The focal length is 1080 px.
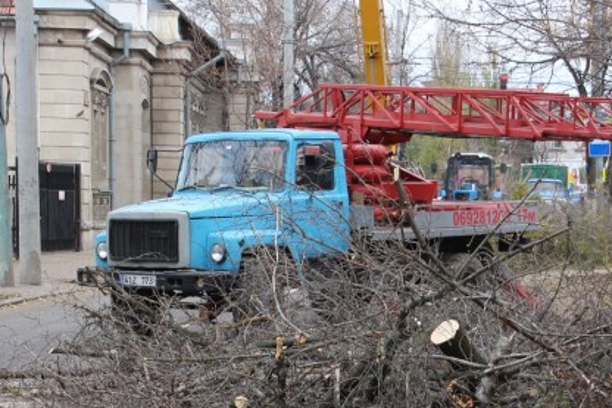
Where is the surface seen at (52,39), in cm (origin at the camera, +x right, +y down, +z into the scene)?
(-701, -454, 3069)

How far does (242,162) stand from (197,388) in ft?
20.9

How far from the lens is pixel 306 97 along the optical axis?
14927mm

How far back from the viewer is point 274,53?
39143mm

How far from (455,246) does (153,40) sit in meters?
24.8

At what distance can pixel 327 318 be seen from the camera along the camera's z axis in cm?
664

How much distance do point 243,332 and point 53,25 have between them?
25501 millimetres

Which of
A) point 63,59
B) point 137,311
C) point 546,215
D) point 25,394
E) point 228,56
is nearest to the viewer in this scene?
point 25,394

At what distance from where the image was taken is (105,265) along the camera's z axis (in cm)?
1242

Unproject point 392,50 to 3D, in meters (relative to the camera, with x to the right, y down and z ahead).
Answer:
(3.25, -5.74, 40.91)

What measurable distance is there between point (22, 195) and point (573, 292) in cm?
1459

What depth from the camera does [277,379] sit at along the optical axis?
18.8 feet

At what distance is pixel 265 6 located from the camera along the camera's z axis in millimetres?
39868

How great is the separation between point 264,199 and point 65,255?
67.1 ft

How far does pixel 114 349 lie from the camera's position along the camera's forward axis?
7497mm

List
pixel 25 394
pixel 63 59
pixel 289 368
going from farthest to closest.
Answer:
pixel 63 59 → pixel 25 394 → pixel 289 368

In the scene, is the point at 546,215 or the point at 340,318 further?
the point at 546,215

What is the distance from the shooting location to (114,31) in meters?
33.8

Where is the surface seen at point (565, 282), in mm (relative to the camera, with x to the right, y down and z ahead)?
(1840, 550, 7558)

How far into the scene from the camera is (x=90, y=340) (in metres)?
7.99

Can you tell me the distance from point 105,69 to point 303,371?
29.0m

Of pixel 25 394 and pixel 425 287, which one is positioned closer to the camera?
pixel 425 287

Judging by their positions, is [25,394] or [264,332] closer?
[264,332]
